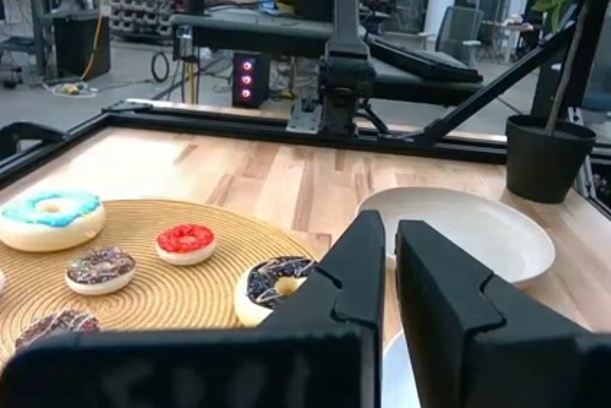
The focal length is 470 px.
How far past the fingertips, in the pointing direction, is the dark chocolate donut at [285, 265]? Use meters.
0.226 m
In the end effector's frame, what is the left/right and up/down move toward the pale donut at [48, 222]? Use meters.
left 0.286 m and down 0.148 m
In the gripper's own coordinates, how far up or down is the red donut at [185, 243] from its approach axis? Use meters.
down 0.173 m
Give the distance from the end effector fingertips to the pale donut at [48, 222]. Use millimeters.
424 mm
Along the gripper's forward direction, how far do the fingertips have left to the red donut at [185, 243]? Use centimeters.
28.1 cm
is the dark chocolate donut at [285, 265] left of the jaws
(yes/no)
yes
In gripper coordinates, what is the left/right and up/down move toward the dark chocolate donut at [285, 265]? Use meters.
left 0.065 m and down 0.159 m
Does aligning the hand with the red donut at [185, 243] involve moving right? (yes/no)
no
